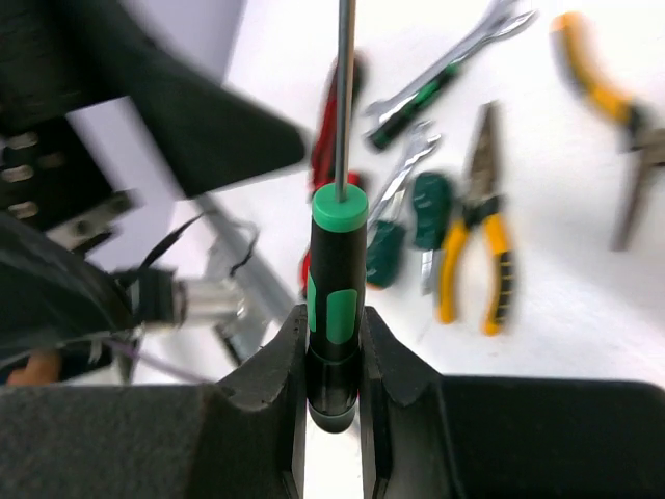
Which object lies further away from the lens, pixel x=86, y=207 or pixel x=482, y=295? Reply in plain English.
The farther one is pixel x=482, y=295.

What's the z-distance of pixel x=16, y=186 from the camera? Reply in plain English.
Approximately 15.0 cm.

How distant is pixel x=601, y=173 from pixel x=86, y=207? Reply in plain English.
Best guess: 27.5 cm.

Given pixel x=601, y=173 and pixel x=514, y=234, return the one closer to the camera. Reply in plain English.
I'd say pixel x=601, y=173.

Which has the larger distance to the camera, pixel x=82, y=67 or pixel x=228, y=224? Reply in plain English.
Pixel x=228, y=224 is further.

